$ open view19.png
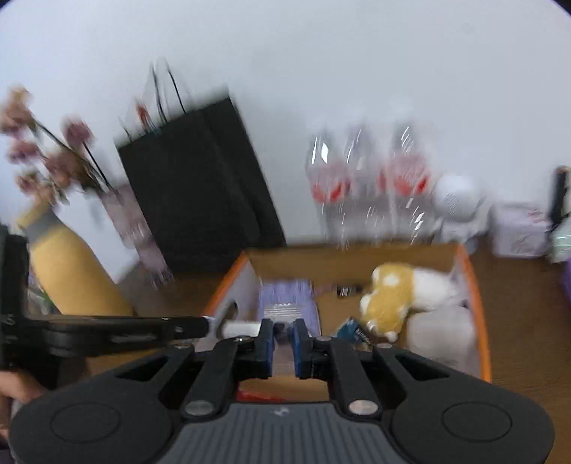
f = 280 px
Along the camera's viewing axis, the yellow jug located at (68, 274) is 39.0 cm out.
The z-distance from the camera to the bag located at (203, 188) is 44.7 cm.
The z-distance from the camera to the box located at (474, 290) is 25.2 cm.
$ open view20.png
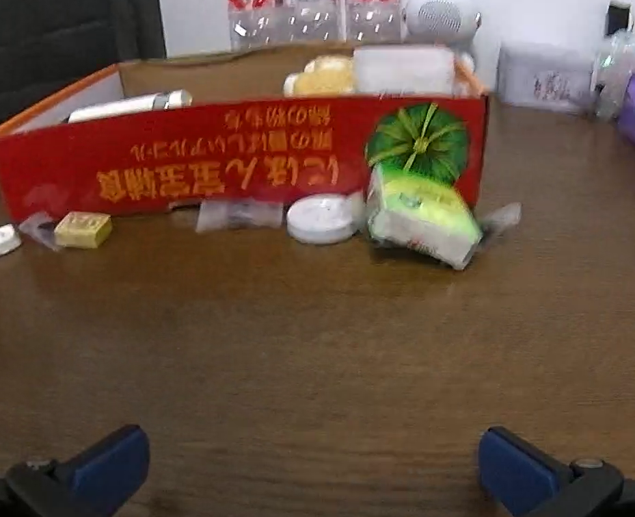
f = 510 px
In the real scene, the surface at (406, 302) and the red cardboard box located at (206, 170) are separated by 14.5 cm, point to point.
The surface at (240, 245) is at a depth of 27.6 cm.
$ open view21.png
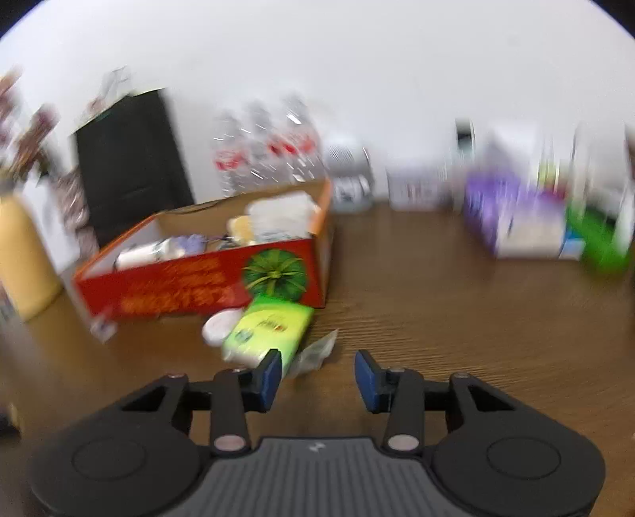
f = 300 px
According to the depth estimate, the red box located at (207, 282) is 26.0 cm from the camera.
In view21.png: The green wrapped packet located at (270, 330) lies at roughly 21.0 cm from the camera.
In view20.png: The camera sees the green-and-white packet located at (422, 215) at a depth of 22.9 cm.
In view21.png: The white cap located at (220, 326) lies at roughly 25.2 cm from the camera.
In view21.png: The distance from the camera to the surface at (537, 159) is 24.0 cm.
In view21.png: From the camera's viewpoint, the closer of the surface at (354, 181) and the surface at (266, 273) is the surface at (266, 273).
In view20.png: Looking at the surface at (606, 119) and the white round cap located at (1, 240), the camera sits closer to the white round cap located at (1, 240).
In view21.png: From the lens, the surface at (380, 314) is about 25.0 cm away.
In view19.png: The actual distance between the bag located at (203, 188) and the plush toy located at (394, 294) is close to 33.3 cm.
